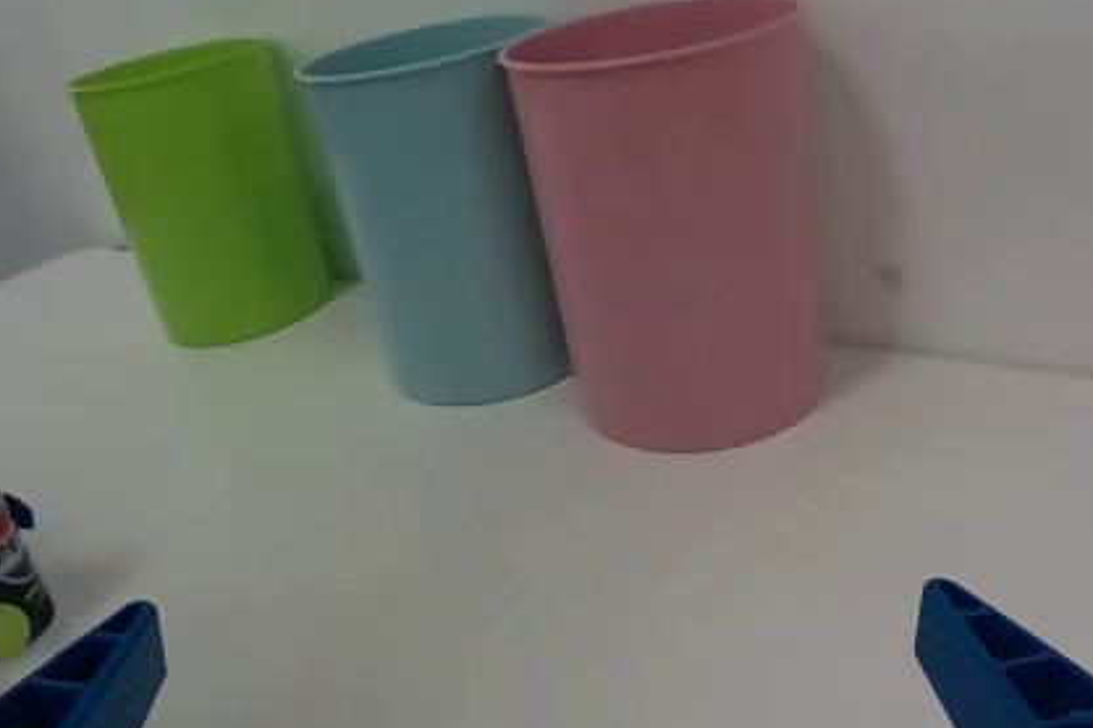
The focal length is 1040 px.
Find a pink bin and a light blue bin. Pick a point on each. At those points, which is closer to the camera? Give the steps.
Pink bin: at (674, 184), depth ≈ 48.1 cm
Light blue bin: at (428, 168), depth ≈ 56.6 cm
Compare the depths: 48.1 < 56.6
Answer: pink bin
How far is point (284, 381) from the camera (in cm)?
74.1
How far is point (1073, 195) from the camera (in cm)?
50.7
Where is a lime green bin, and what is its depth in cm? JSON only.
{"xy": [205, 174], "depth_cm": 75.7}
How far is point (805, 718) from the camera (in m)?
0.391
